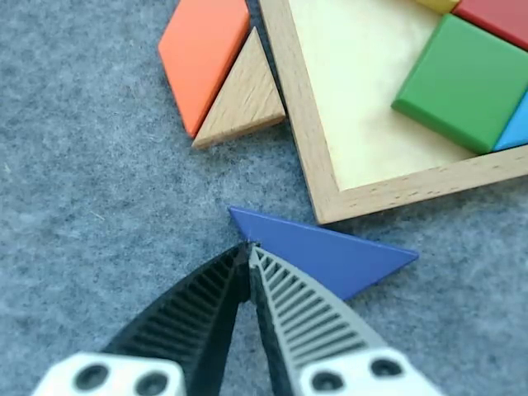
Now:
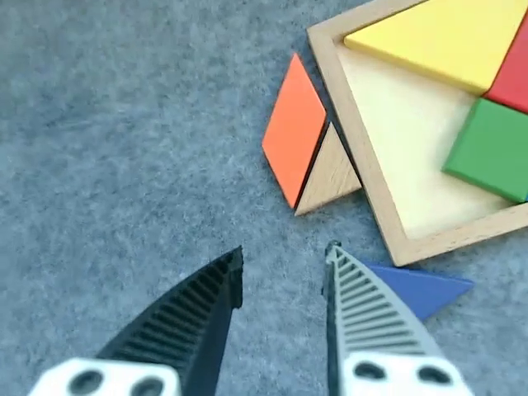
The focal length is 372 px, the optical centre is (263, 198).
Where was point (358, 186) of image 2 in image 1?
[281, 112]
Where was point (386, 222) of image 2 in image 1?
[312, 164]
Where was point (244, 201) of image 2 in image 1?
[130, 127]
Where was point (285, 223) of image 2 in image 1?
[182, 161]
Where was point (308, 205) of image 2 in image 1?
[212, 132]
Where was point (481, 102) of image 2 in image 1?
[448, 19]
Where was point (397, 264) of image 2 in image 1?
[321, 221]
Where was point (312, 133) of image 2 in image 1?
[227, 37]
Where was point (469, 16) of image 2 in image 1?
out of view
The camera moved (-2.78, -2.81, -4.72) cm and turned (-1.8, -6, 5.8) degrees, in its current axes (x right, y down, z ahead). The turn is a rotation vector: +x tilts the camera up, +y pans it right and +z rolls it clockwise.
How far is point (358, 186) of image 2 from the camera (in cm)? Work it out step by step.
Match in image 1: (281, 112)
Lens distortion: small
With the camera's turn undone = (281, 112) rotated by (1.8, 6, -5.8) degrees = (311, 95)
Disparity in y = 95 - 186 = -91 px
Pixels from centre = 95 - 198 = -103 px
Depth = (focal length × move down - pixels from centre × move ahead) / disparity = (372 × (-2.81) - (-103) × (-4.72)) / (-91) = (-1045.32 - 486.16) / (-91) = -1531.48 / (-91) = 16.8 cm
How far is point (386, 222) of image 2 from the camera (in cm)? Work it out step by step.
Match in image 1: (312, 164)
Lens distortion: small
With the camera's turn undone = (312, 164) rotated by (1.8, 6, -5.8) degrees = (348, 145)
Disparity in y = 145 - 222 = -77 px
Pixels from centre = 145 - 198 = -53 px
Depth = (focal length × move down - pixels from centre × move ahead) / disparity = (372 × (-2.81) - (-53) × (-4.72)) / (-77) = (-1045.32 - 250.16) / (-77) = -1295.48 / (-77) = 16.8 cm
